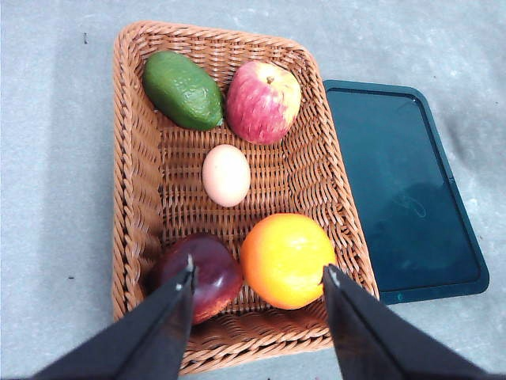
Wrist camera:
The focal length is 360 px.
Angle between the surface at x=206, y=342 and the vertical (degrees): 22
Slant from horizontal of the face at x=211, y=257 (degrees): 7
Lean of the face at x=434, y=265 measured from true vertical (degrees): 89
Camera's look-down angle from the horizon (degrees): 62
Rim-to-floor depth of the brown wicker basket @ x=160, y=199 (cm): 5.6
